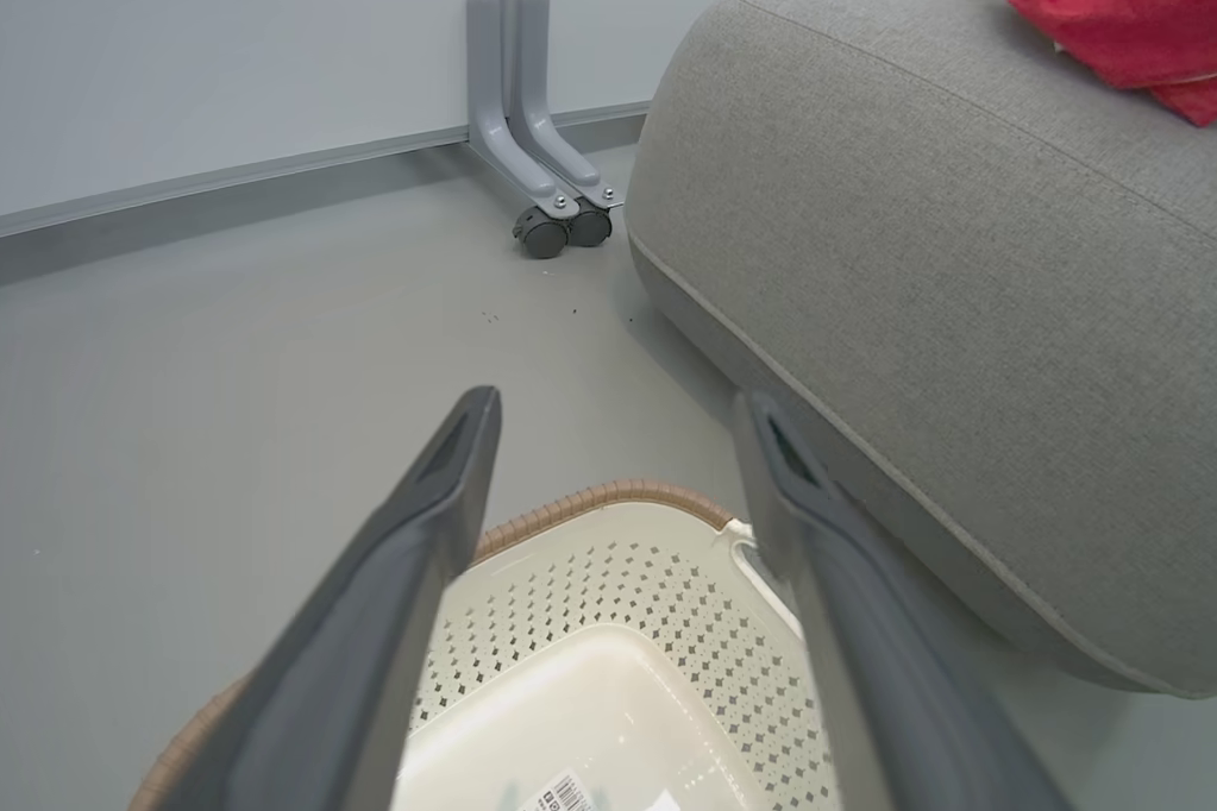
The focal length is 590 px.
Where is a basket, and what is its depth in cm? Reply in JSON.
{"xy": [659, 560], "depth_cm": 35.4}
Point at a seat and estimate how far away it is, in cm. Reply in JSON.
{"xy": [968, 264], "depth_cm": 32.2}
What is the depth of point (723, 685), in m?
0.361
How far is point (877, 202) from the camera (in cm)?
35.3
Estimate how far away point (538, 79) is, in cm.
72.7
